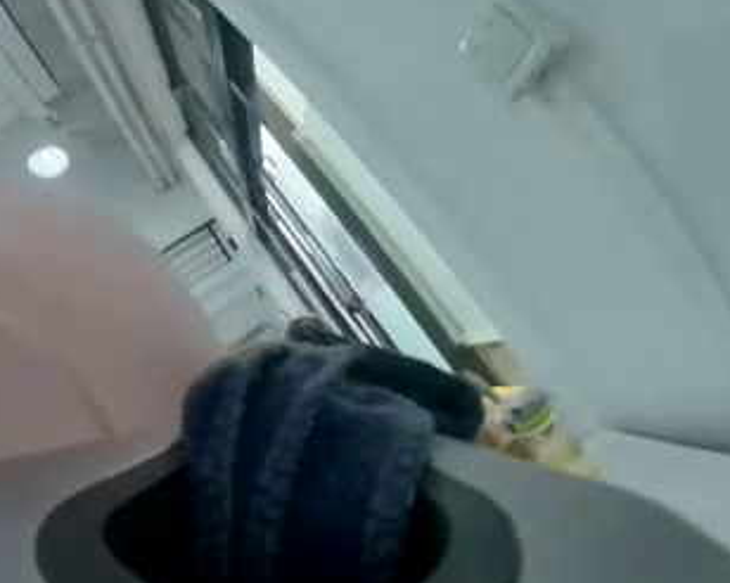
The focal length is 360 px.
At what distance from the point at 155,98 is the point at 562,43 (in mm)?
4148

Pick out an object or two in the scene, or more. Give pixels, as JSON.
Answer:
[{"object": "plate", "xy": [13, 342]}, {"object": "cloth", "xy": [297, 484]}]

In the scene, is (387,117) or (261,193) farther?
(261,193)

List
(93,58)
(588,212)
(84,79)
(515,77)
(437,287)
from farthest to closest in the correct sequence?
(84,79), (93,58), (437,287), (588,212), (515,77)

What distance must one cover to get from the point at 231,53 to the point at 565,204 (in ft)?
5.909

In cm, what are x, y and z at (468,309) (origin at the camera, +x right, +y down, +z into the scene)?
(40.0, 7.3, 141.1)

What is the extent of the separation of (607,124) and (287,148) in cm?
162.1

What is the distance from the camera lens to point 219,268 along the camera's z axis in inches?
171.35

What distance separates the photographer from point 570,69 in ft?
0.967

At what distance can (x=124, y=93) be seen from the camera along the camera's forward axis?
2913 millimetres

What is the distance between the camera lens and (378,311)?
212.6 cm

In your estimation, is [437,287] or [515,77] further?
[437,287]

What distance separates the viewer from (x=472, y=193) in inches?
20.25

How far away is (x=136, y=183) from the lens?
13.600ft

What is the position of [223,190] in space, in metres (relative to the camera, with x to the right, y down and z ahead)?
(-1.640, -1.170, 3.835)

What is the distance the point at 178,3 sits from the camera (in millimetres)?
1631

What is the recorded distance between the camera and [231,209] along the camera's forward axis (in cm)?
384.5

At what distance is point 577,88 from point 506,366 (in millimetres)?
1264
